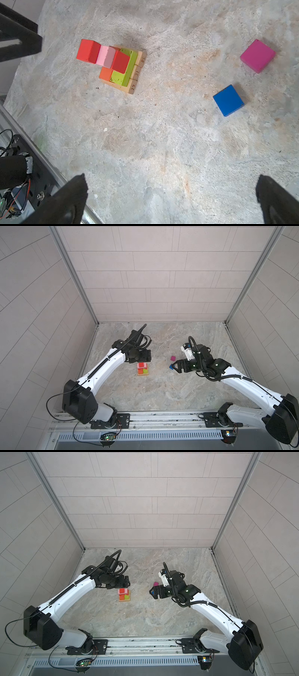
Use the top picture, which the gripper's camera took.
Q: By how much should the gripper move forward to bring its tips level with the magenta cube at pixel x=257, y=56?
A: approximately 15.4 centimeters
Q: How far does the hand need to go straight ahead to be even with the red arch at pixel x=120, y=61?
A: approximately 20.9 centimeters
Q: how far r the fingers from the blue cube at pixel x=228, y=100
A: approximately 15.9 centimeters
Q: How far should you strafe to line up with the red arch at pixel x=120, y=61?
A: 7.8 centimeters left
